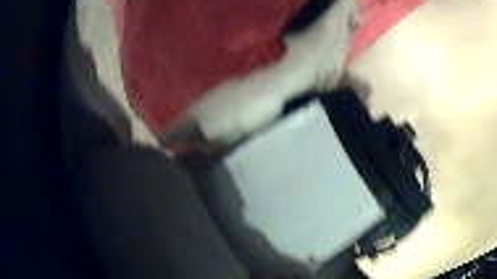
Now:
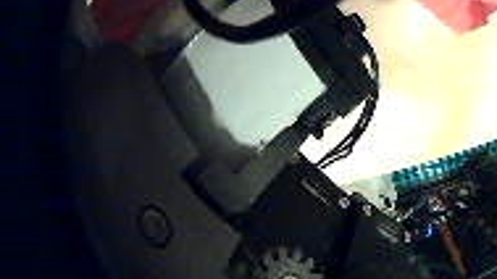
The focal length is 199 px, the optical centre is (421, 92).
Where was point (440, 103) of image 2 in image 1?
out of view
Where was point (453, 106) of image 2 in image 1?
out of view
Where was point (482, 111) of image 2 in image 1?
out of view
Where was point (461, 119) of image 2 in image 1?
out of view
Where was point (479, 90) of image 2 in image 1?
out of view
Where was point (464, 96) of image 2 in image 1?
out of view
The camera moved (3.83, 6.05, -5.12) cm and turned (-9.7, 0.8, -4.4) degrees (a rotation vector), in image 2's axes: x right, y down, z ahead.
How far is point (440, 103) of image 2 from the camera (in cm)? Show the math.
Match in image 1: out of view, so can't triangulate
Depth ≈ 20.7 cm
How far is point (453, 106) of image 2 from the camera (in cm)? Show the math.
Match in image 1: out of view, so can't triangulate
Depth ≈ 21.5 cm
